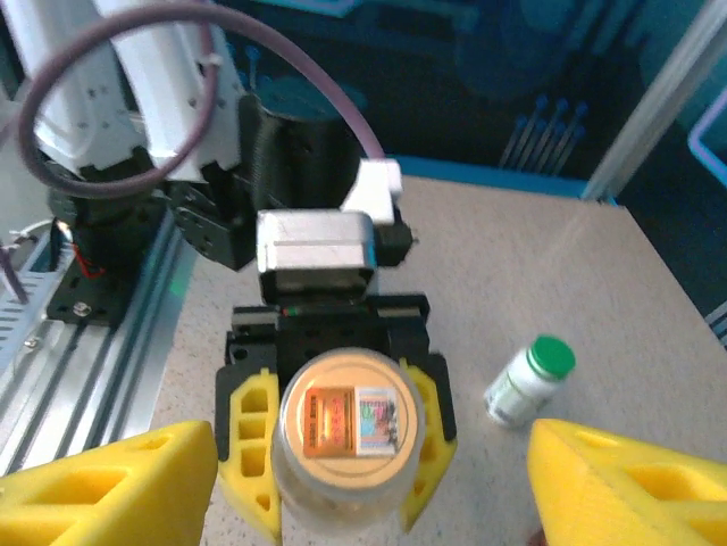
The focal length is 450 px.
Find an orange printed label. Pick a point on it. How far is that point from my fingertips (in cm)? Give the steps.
Where the fingertips would meet: at (371, 443), depth ≈ 9.3 cm
Orange printed label: at (329, 408), depth ≈ 12.2 cm
Forward = object depth - fingertip depth = 12.2 - 9.3 = 2.9 cm
Right of the fingertips ≈ -1.1 cm
Down from the fingertips ≈ 0.1 cm
Straight-line distance = √(forward² + right² + down²) = √(2.9² + (-1.1)² + 0.1²) = 3.1 cm
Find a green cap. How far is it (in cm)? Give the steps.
Location: (553, 357)
Edges: (529, 350), (575, 363)
Apparent span = √((575 - 529)² + (363 - 350)²) = 48 px
True span ≈ 4.1 cm
Depth = focal length · true span / apparent span = 450 · 4.1 / 48 = 38.4 cm
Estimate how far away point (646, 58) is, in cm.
68.8
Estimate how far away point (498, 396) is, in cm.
43.6
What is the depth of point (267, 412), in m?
0.181
